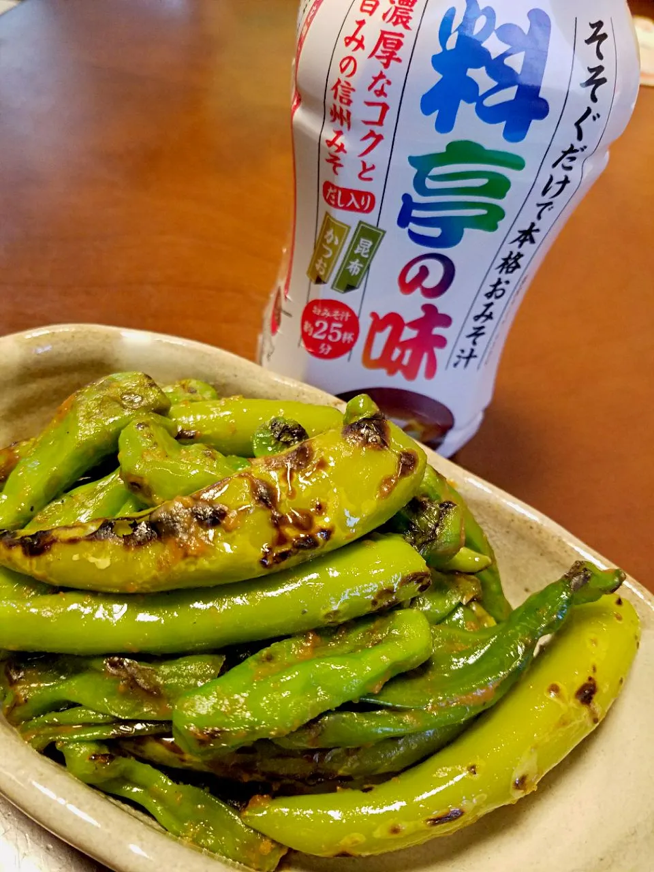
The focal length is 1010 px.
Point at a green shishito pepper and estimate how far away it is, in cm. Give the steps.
Position in the image: (476, 753)
Endpoints: (305, 851), (637, 645)
Apparent size = √((637 - 305)² + (851 - 645)²) = 391 px
Physical size ≈ 8.5 cm
Distance from the camera = focal length × physical size / apparent size = 1010 × 8.5 / 391 = 22.0 cm
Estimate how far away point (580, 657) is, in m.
0.233
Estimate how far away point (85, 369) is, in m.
0.292
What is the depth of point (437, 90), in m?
0.235
